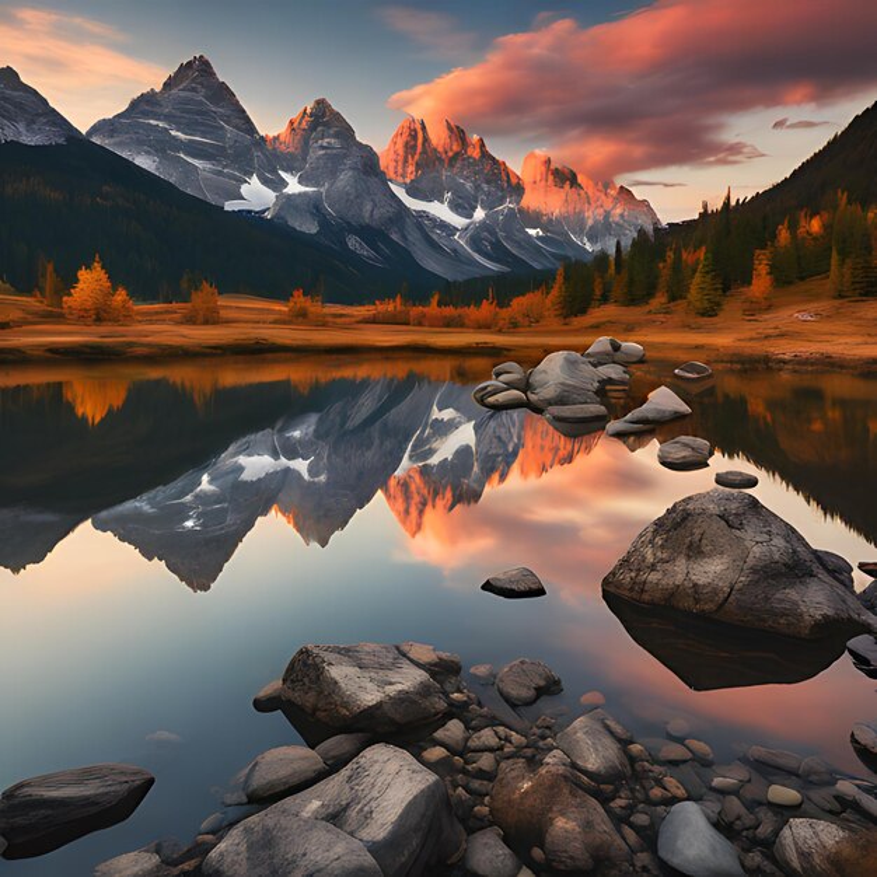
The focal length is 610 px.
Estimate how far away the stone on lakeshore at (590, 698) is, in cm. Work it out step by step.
Edge pixels: (580, 698), (605, 700)
Physical span ≈ 29.5 cm
Span in pixels = √((605 - 580)² + (700 - 698)²) = 25 px
Distance from the camera = focal length · physical span / span in pixels = 610 · 29.5 / 25 = 719.8 cm
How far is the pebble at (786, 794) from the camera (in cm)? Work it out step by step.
Edge pixels: (766, 793), (803, 800)
Physical span ≈ 32.2 cm
Span in pixels = √((803 - 766)² + (800 - 793)²) = 38 px
Distance from the camera = focal length · physical span / span in pixels = 610 · 32.2 / 38 = 516.9 cm
